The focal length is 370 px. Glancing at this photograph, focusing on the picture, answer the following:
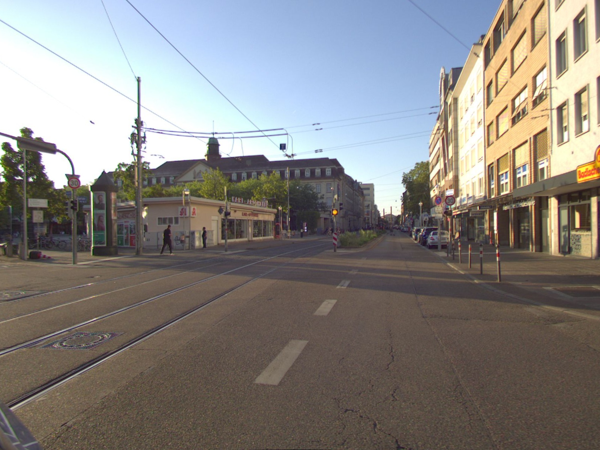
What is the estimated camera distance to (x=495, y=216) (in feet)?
99.5

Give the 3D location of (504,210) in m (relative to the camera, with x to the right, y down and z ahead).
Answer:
(14.13, -0.96, 25.93)

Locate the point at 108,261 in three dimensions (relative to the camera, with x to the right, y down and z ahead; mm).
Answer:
(-11108, 2045, 21666)

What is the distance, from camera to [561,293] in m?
8.68

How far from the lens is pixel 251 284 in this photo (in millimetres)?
10481

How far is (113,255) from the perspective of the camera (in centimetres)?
2399

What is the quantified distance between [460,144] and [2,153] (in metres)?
42.3

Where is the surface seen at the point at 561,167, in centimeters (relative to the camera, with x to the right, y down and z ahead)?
(1186, -251, 1706)

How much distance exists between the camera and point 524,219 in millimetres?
24043

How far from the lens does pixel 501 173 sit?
27.1 m

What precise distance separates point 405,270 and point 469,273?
7.32 feet

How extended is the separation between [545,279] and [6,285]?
52.0 ft

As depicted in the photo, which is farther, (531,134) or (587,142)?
(531,134)

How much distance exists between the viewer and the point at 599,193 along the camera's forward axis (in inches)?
553

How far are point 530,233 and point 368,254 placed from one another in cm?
937

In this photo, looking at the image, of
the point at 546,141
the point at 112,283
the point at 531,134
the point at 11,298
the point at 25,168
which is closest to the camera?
the point at 11,298

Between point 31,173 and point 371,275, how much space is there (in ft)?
77.1

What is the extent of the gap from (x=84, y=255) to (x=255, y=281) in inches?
820

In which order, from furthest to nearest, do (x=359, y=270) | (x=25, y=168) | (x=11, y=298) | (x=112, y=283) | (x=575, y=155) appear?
(x=25, y=168) > (x=575, y=155) > (x=359, y=270) > (x=112, y=283) > (x=11, y=298)

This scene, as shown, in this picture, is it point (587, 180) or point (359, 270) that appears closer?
point (587, 180)

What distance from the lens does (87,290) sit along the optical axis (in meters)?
9.80

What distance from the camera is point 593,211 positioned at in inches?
632

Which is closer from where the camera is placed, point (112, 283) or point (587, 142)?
point (112, 283)
